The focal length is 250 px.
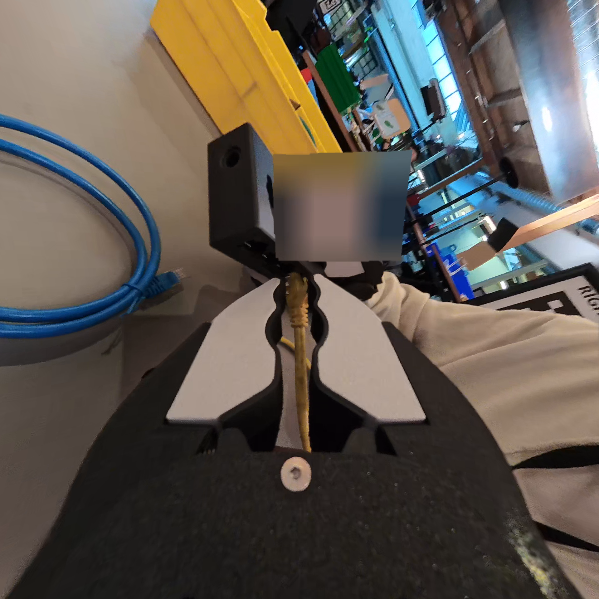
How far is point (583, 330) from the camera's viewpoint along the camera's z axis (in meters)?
0.318

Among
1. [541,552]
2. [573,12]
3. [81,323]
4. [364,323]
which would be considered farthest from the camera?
[573,12]

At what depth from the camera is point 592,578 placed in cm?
20.9

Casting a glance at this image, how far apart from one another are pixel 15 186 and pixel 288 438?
258 millimetres

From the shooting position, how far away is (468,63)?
4555mm

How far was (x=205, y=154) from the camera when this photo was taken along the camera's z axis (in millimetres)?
301

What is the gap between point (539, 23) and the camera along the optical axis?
257.3 centimetres

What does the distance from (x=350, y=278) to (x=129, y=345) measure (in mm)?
158

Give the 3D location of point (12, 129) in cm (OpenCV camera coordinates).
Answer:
(-17.1, -10.1, 15.0)

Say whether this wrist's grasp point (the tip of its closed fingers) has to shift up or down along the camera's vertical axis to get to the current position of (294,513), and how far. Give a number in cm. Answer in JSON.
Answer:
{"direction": "down", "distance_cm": 4.7}

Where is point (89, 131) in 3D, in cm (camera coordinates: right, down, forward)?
(-15.9, -12.7, 19.0)

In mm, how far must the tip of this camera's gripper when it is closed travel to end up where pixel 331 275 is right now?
50

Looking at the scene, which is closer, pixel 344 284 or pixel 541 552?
pixel 541 552

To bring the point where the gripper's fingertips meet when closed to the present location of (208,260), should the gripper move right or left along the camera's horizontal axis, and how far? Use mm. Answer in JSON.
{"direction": "left", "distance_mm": 84}

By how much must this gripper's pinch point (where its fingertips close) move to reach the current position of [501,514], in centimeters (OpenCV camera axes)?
(3.9, 5.0, -9.6)

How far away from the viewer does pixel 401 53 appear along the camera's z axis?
4.853m

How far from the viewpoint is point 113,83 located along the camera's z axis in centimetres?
22.8

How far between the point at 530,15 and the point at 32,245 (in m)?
4.565

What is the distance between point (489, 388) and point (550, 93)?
4386mm

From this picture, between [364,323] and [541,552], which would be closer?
[541,552]

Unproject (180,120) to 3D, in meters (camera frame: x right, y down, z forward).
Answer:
(-0.136, -0.206, 0.288)

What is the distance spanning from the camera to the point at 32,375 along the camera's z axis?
4.65 inches

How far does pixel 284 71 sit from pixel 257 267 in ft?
1.640

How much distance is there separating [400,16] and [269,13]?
197.34 inches

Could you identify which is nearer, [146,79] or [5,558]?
[5,558]

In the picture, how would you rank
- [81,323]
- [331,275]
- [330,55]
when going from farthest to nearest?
[330,55] → [331,275] → [81,323]

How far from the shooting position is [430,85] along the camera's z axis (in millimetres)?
2042
